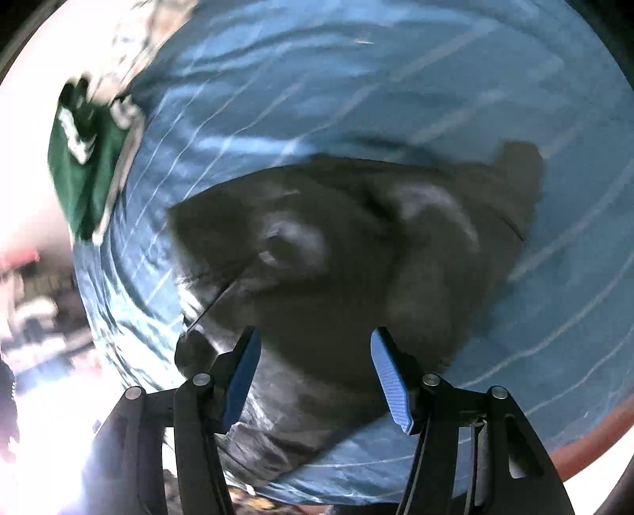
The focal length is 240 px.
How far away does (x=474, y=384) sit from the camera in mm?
184

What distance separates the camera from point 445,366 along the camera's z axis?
0.19 meters

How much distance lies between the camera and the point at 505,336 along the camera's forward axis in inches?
6.83

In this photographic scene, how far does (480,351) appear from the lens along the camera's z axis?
183 millimetres

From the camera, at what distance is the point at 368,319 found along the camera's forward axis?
19.5 cm

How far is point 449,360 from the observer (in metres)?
0.19

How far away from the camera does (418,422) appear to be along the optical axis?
6.4 cm

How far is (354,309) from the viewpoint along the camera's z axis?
197 millimetres

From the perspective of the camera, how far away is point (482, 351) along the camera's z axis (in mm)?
183
